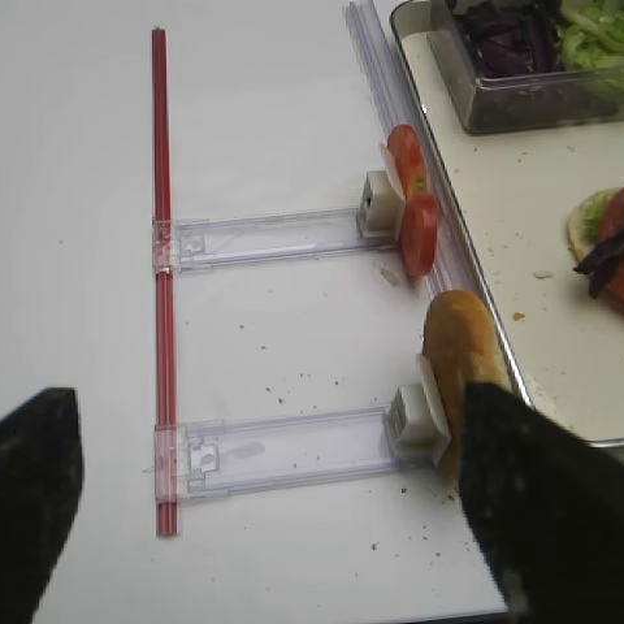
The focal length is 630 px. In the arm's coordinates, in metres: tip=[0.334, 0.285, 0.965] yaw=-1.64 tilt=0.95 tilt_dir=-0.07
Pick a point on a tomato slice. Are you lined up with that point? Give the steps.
Tomato slice: at (419, 226)
Spot straight below the gripper: (261, 590)
Error right in the image ≈ 0.086 m
Error up in the image ≈ 0.172 m
Image right, in the arm's axes = (cos(yaw), sin(yaw)) = (cos(-1.64), sin(-1.64)) = (-0.069, -0.998)
Image up, in the arm's axes = (-sin(yaw), cos(yaw)) = (0.998, -0.069)
Move = error right × image right + error up × image up = 0.086 × (-0.069, -0.998) + 0.172 × (0.998, -0.069) = (0.166, -0.098) m
New position = tip + move = (0.334, 0.285) + (0.166, -0.098) = (0.500, 0.187) m
Distance to move = √(0.166² + (-0.098)²) = 0.193 m
Lined up (within 0.02 m)? 0.193 ≥ 0.02, so no
